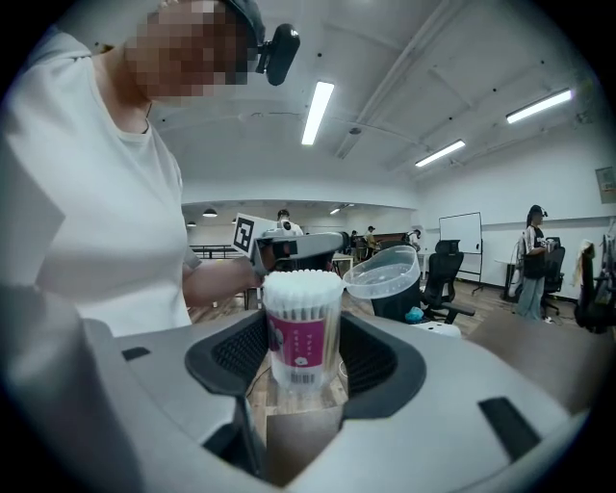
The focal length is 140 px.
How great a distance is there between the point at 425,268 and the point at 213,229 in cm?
878.0

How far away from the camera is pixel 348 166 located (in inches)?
147.83

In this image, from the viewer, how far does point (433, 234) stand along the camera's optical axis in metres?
3.689

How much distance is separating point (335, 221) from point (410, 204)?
10.097 ft

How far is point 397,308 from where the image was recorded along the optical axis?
84.3 cm

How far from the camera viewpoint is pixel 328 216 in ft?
20.738

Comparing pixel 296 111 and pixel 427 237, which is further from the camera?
pixel 427 237

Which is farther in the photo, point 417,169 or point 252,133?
point 417,169

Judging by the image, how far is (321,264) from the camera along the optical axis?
21.9cm

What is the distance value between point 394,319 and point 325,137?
378.7 centimetres

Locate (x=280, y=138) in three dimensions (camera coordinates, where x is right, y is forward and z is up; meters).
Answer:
(-0.641, 3.135, 2.601)

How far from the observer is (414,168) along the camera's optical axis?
363.9 cm

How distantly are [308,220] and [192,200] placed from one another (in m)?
4.495

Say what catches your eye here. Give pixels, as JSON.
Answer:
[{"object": "pink label", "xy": [300, 326]}]

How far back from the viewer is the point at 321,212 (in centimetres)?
632.7

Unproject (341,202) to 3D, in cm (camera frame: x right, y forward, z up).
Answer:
(94.2, 378.4, 107.7)

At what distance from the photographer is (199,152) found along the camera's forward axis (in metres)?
3.007
